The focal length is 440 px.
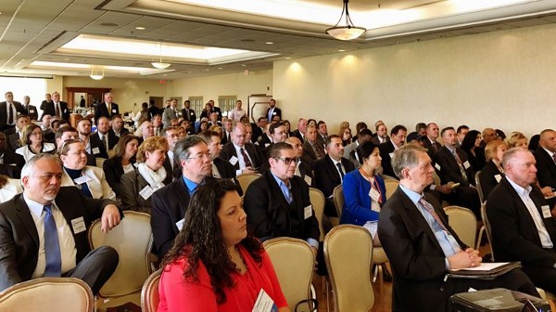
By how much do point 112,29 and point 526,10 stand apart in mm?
7636

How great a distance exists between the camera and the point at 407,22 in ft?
29.7

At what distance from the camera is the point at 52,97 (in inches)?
549

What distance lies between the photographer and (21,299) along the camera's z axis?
5.63ft

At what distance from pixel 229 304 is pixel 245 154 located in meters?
4.50

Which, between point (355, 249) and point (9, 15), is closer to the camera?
point (355, 249)

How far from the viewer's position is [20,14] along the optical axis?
779 cm

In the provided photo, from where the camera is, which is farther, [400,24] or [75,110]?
[75,110]

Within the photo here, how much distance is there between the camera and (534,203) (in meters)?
3.37

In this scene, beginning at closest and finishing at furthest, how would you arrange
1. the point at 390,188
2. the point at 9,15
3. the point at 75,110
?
the point at 390,188, the point at 9,15, the point at 75,110

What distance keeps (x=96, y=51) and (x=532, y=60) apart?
1229 cm

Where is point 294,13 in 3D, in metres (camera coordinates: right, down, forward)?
(0.33, -2.93, 9.11)

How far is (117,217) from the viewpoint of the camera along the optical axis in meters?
2.74

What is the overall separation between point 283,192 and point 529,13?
20.6 ft

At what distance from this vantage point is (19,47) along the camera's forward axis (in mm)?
12000

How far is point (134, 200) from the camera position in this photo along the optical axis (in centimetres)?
389

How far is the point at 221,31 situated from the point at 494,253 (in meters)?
7.21

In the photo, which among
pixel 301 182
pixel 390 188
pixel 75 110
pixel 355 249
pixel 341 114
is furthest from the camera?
pixel 75 110

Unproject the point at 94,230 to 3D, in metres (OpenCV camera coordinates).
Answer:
(-1.16, 0.47, 2.78)

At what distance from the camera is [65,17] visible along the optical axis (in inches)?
313

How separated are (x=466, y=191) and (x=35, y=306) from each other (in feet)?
17.5

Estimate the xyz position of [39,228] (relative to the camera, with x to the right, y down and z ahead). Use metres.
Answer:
(-1.36, 0.41, 2.52)

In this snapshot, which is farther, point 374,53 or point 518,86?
point 374,53
